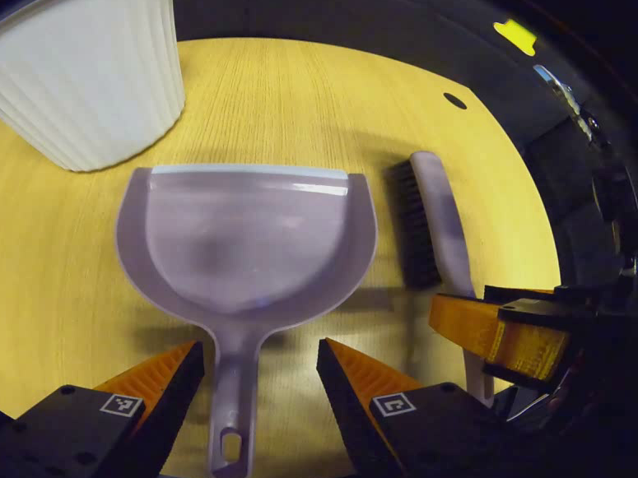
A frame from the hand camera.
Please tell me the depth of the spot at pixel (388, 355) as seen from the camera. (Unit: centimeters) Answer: About 16.2 cm
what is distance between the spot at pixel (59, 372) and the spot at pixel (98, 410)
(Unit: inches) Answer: About 5.3 in
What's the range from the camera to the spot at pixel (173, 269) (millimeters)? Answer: About 136 mm
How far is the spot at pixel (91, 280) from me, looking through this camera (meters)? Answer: About 0.124 m
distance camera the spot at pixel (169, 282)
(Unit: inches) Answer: About 5.2 in
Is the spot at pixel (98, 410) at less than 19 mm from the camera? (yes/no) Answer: No
